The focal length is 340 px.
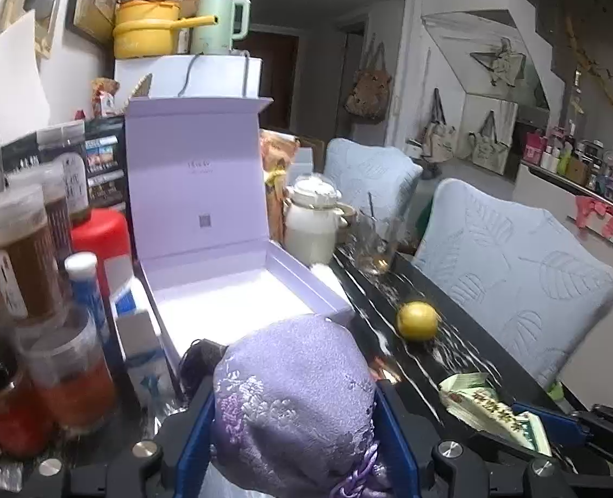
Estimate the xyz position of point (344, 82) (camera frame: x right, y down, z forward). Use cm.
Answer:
(38.8, -169.7, 308.0)

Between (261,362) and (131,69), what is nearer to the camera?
(261,362)

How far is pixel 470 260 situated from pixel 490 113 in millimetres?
2335

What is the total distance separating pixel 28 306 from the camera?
195mm

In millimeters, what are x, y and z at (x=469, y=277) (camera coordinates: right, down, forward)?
(328, 48, 611)

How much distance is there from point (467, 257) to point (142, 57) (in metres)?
1.12

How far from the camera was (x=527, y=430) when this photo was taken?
133 mm

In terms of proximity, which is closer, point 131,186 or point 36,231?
point 36,231

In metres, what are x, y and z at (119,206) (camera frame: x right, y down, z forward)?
(-0.271, -0.070, 0.432)

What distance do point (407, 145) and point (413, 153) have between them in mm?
68

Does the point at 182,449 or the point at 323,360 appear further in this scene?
the point at 323,360

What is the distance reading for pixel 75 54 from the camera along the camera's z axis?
2.107 ft

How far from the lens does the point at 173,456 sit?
65 millimetres

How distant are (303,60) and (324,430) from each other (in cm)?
430.3

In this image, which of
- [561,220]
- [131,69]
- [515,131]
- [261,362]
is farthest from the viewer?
[515,131]

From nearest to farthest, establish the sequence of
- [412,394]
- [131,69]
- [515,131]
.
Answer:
[412,394]
[131,69]
[515,131]

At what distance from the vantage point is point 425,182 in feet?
7.52

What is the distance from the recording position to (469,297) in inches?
23.63

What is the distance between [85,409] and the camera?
0.23 meters

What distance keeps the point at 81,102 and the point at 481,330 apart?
1171 mm

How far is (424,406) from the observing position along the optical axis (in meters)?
0.34

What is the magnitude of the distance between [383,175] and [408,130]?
1.40m

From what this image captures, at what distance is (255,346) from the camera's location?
10.7 centimetres
